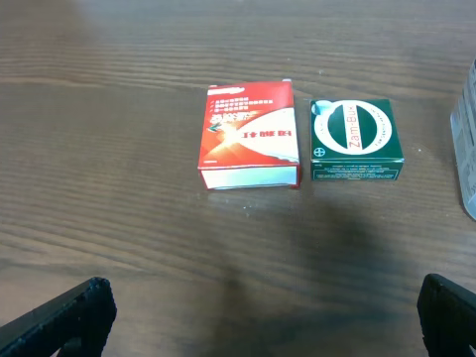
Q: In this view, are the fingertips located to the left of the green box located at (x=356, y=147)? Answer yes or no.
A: yes
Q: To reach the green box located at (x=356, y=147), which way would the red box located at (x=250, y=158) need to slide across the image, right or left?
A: right
